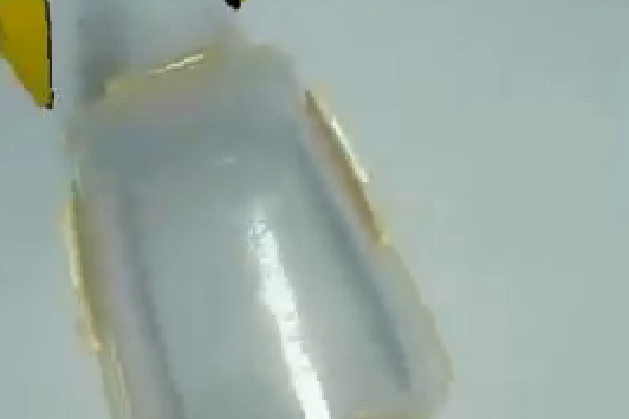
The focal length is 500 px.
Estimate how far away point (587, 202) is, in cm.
24.3
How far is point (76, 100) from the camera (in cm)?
32.5
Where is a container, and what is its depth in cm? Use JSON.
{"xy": [256, 320], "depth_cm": 23.2}
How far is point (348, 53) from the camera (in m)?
0.320
